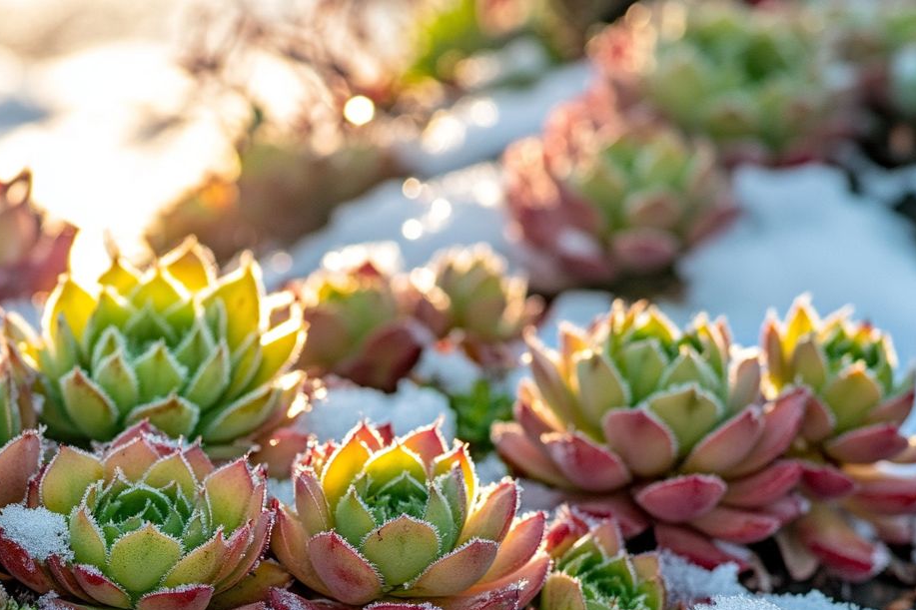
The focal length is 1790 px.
Operator: Between the surface at (347, 484) and the surface at (569, 447), which is further from where the shot was taken? Use a full sentence.
Robot: In terms of distance to the camera, between the surface at (569, 447) and the surface at (347, 484) the larger belongs to the surface at (569, 447).
Operator: Along the viewing direction, how far away is the succulent rosette at (661, 432) (mm)? Use a full sentence.
Robot: The succulent rosette at (661, 432) sits 503 mm from the camera.
Operator: Taking 200 mm as the threshold, is the surface at (93, 390) beyond it from the camera? Return a boolean.
Robot: true
Operator: Give the depth of the surface at (398, 488) relative to the camera. Measure in mm. Use a full sentence.
Robot: From the viewpoint of this photo, the surface at (398, 488) is 441 mm away.
Operator: What is the true 3D distance from the succulent rosette at (661, 432) to the surface at (347, 484) (mm)? Use a full sentence.
Robot: As the crow flies, the succulent rosette at (661, 432) to the surface at (347, 484) is 109 mm.
